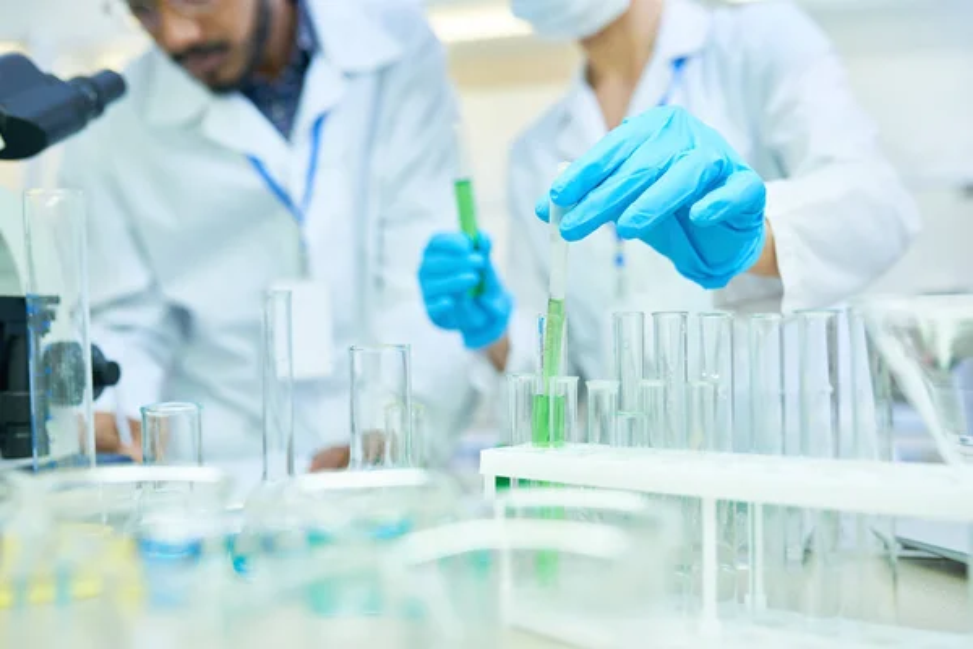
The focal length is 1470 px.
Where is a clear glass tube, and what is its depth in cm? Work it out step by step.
Location: (766, 443)
Opposite edges: (766, 313), (769, 606)
Apparent size = sqrt((769 - 766)**2 + (606 - 313)**2) = 293 px
Real size ~ 14.3 cm
Depth = focal length * real size / apparent size = 1470 * 14.3 / 293 = 71.7 cm
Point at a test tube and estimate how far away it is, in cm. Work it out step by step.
Location: (881, 450)
Opposite edges: (855, 310), (878, 618)
Apparent size = sqrt((878 - 855)**2 + (618 - 310)**2) = 309 px
Real size ~ 14.8 cm
Depth = focal length * real size / apparent size = 1470 * 14.8 / 309 = 70.4 cm
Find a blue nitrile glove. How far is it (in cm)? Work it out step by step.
Location: (668, 195)
Opposite edges: (574, 163), (762, 227)
Apparent size = sqrt((762 - 574)**2 + (227 - 163)**2) = 199 px
Real size ~ 11.6 cm
Depth = focal length * real size / apparent size = 1470 * 11.6 / 199 = 85.7 cm
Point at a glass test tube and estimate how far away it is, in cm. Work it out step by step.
Location: (821, 445)
Opposite edges: (818, 312), (821, 617)
Apparent size = sqrt((821 - 818)**2 + (617 - 312)**2) = 305 px
Real size ~ 14.7 cm
Depth = focal length * real size / apparent size = 1470 * 14.7 / 305 = 70.8 cm
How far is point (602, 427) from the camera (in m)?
0.746
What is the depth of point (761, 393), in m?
0.727
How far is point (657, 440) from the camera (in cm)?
73.5
